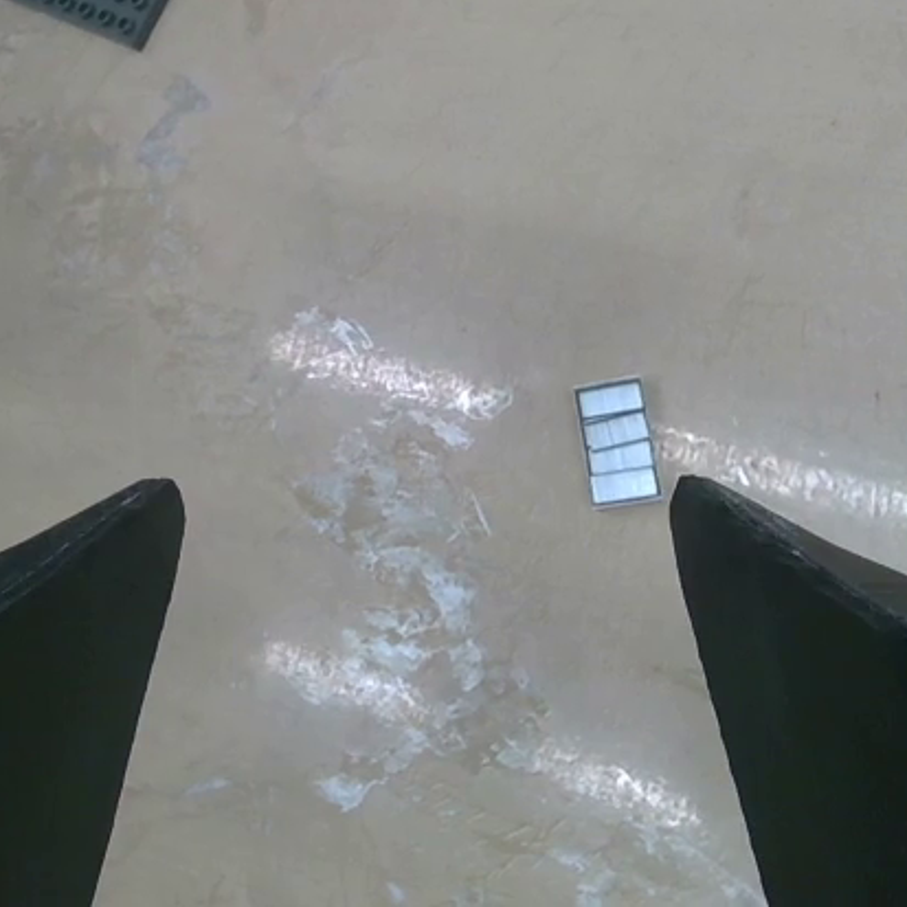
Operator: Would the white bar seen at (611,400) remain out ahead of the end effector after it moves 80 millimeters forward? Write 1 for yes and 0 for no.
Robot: 1
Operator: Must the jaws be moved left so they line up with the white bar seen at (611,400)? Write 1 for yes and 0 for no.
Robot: 0
